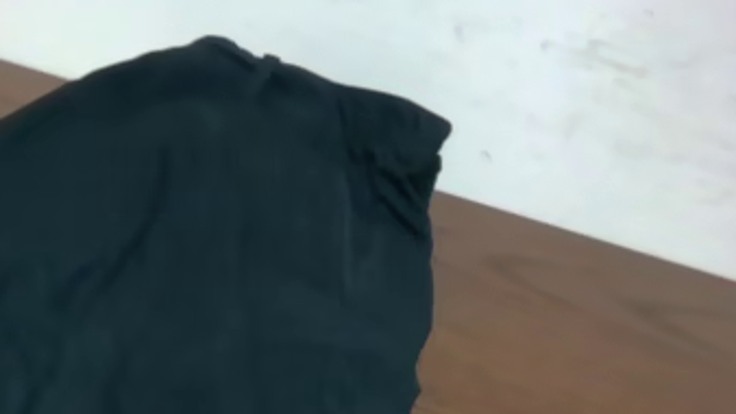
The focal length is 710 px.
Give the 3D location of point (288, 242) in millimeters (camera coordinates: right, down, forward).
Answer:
(-43, 19, 375)

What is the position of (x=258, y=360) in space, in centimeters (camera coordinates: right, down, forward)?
(-5.1, 7.0, 31.7)

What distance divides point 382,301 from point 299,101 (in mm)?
170

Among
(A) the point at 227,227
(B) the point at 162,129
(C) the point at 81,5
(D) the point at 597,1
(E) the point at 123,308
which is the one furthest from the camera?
(C) the point at 81,5

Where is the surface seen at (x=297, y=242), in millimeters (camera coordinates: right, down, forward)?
(-38, 20, 378)

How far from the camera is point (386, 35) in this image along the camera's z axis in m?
0.583

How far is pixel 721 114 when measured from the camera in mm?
575

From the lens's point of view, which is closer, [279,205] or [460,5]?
[279,205]

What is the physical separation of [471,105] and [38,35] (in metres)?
0.384

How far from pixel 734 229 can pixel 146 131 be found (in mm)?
485

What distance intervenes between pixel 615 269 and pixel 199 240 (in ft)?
1.211

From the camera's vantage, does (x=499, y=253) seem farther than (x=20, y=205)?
Yes

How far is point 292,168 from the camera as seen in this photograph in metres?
0.424

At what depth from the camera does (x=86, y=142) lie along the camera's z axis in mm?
362

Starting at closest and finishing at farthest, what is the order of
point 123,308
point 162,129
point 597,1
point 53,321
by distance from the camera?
point 53,321, point 123,308, point 162,129, point 597,1

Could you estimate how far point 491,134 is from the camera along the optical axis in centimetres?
60.4

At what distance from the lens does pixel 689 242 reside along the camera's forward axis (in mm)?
622

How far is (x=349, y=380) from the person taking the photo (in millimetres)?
317

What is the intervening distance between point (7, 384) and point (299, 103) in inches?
11.02

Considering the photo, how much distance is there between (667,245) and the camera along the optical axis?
2.048 feet

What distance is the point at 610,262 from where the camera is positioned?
596mm

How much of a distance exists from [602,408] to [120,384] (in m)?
0.277

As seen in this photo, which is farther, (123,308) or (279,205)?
(279,205)
